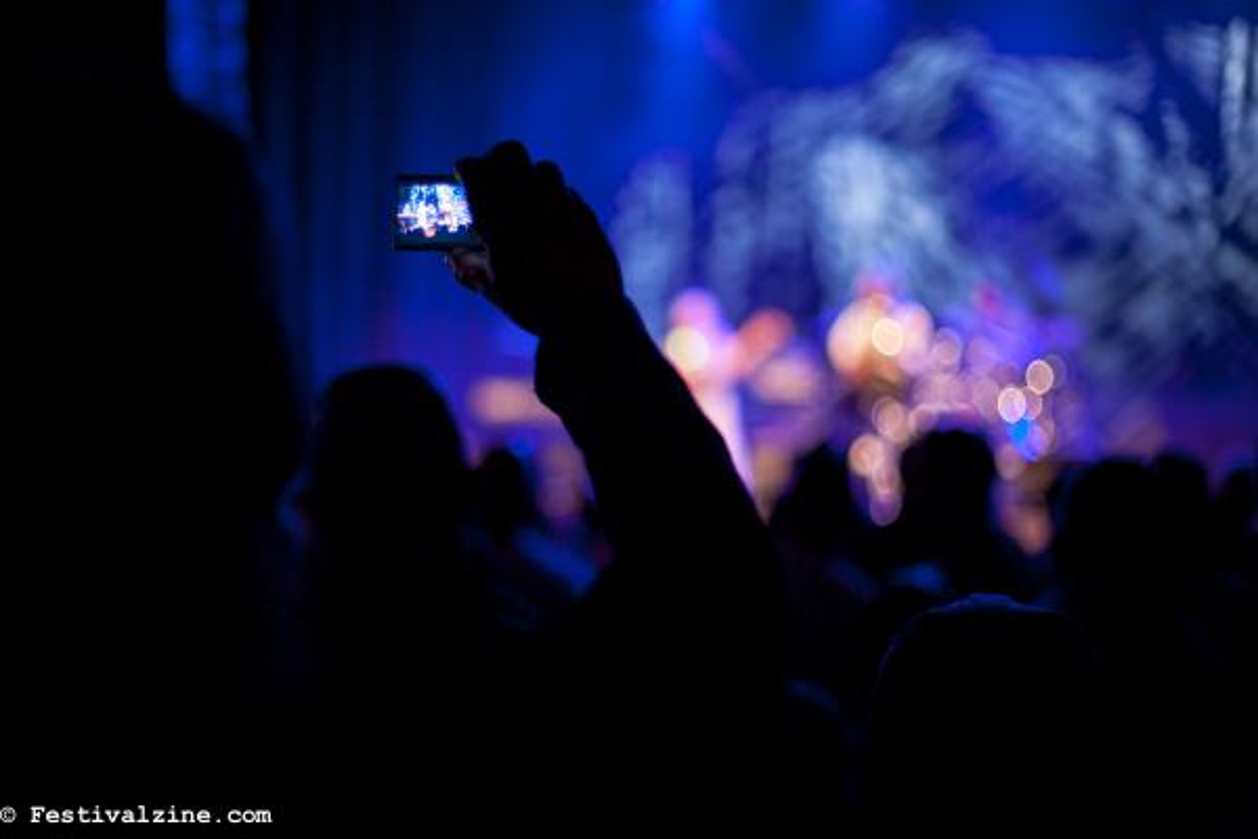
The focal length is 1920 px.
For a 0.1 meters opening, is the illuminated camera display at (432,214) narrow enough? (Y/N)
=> Y
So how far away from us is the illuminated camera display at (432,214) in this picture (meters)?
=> 1.428 meters or so.
